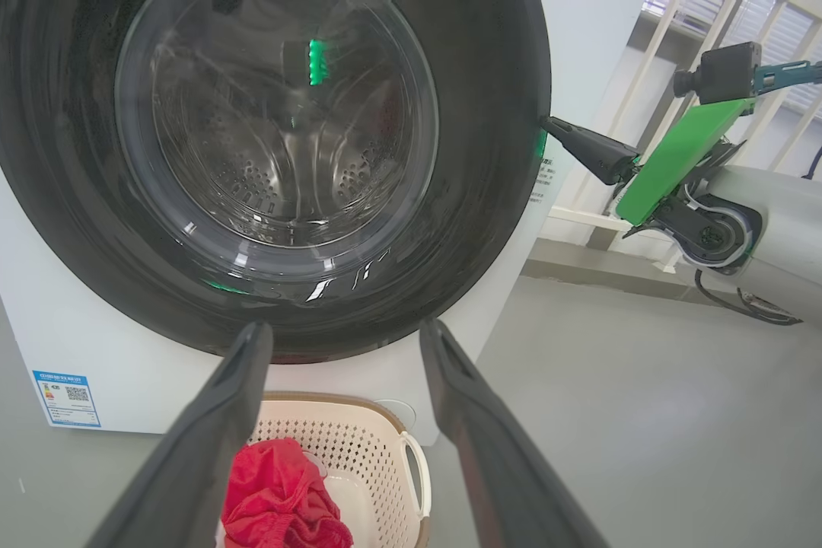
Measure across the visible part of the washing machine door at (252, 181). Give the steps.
Actual size ~ 44.4 cm
Endpoints: (8, 181), (534, 181)
Apparent size = 534 - 8 = 526 px
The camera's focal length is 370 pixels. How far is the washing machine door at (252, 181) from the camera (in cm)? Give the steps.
Depth = focal length * actual size / apparent size = 370 * 44.4 / 526 = 31.2 cm
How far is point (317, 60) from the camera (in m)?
0.315
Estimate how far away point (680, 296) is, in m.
1.347
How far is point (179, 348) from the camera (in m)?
0.436
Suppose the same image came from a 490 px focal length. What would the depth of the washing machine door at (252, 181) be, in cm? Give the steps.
Depth = focal length * actual size / apparent size = 490 * 44.4 / 526 = 41.4 cm
